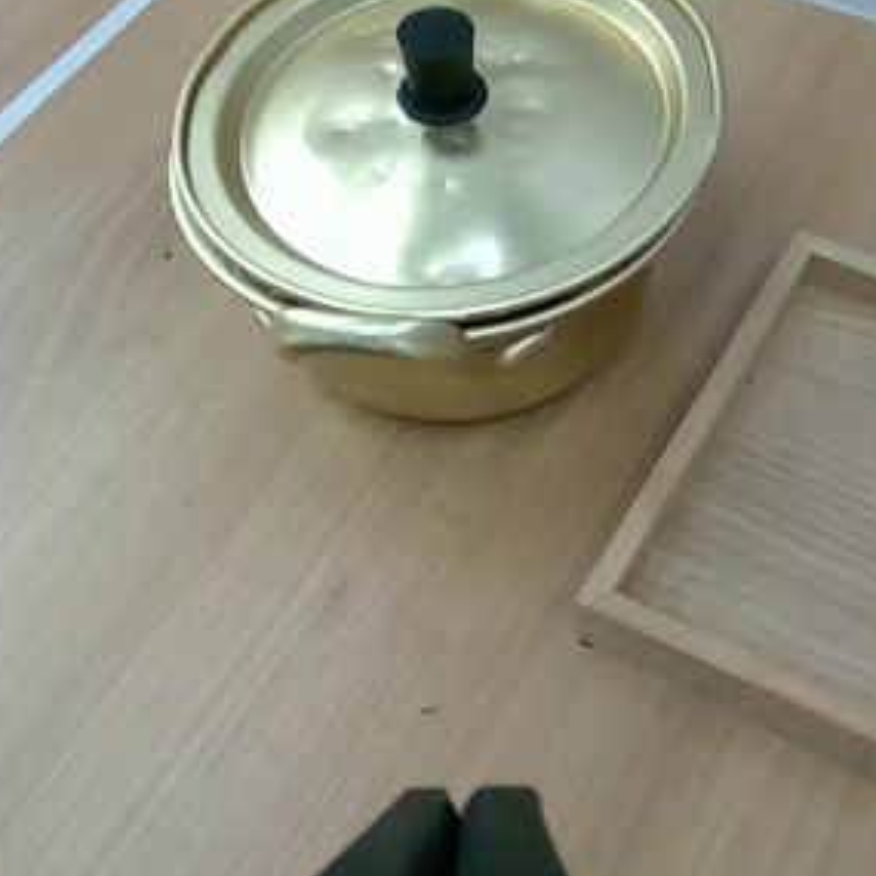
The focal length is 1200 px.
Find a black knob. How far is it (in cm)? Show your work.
Pixel: (441, 93)
Edges: (442, 7), (442, 124)
Size in the image = 124 - 7 = 117 px
Physical size: about 3.3 cm
Depth = focal length * physical size / size in the image = 1200 * 3.3 / 117 = 33.8 cm
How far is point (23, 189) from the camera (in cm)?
46.2
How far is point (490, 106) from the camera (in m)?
0.364
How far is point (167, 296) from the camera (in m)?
0.431
